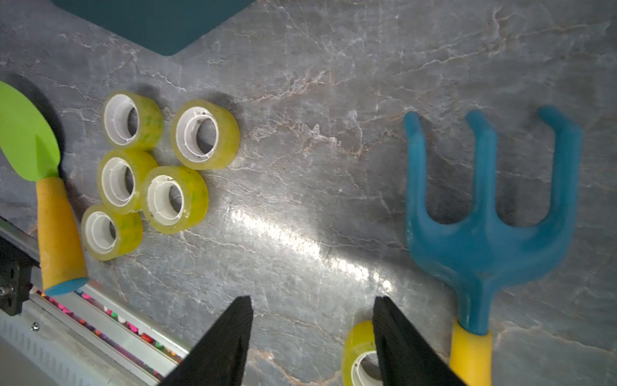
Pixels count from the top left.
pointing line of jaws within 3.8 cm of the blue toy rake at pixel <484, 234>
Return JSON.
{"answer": false}
